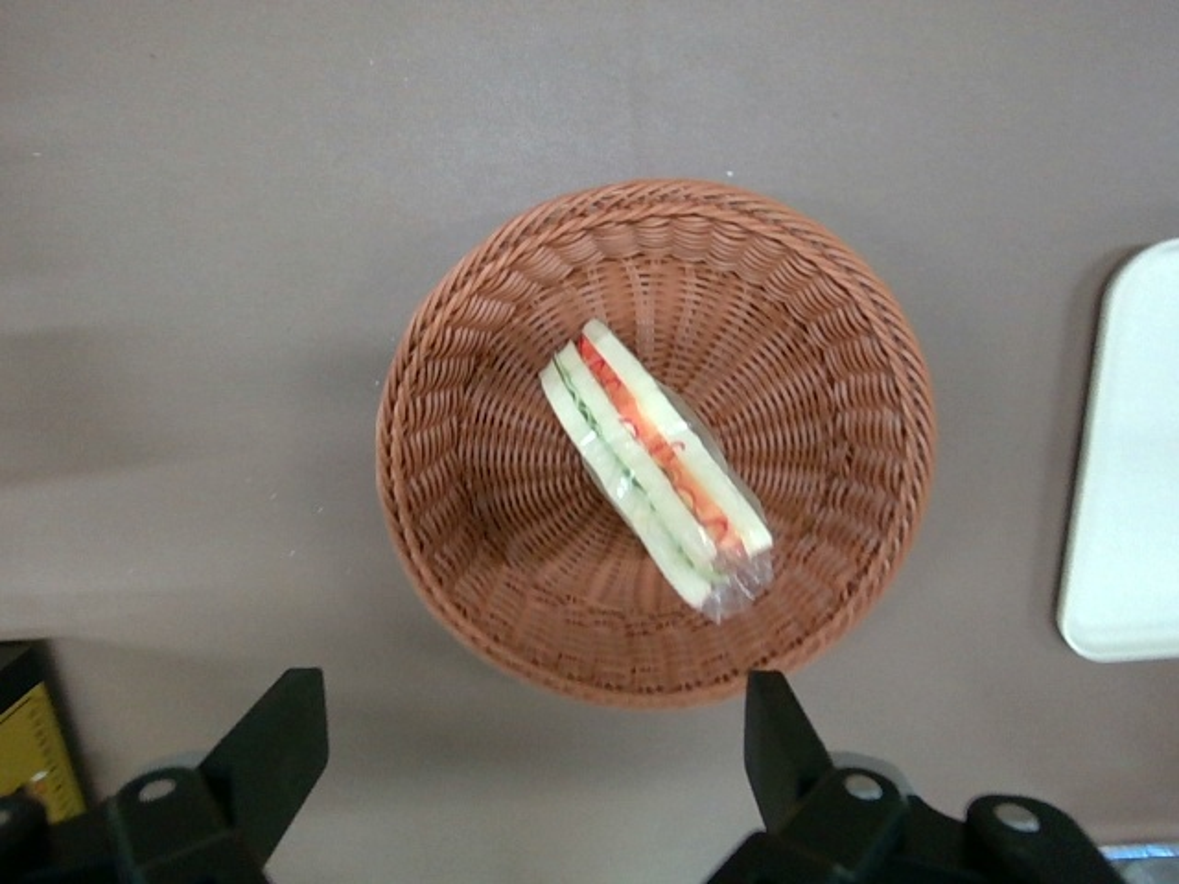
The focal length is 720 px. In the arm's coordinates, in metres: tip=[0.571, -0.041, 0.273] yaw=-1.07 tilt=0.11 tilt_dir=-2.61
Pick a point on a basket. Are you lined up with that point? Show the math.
Basket: pixel (478, 553)
Where the gripper would land: (568, 416)
Offset right in the image ≈ -0.055 m
Offset up in the image ≈ -0.078 m
Image right, in the arm's axes = (cos(yaw), sin(yaw)) = (cos(-1.07), sin(-1.07)) = (0.480, -0.877)
Image up, in the arm's axes = (-sin(yaw), cos(yaw)) = (0.877, 0.480)
Move = offset right · image right + offset up · image up = -0.055 · (0.480, -0.877) + (-0.078) · (0.877, 0.480) = (-0.095, 0.011) m
New position = tip + move = (0.571, -0.041) + (-0.095, 0.011) = (0.476, -0.030) m
Length of the move = √((-0.095)² + 0.011²) = 0.096 m
Lined up (within 0.02 m)? 0.096 ≥ 0.02, so no
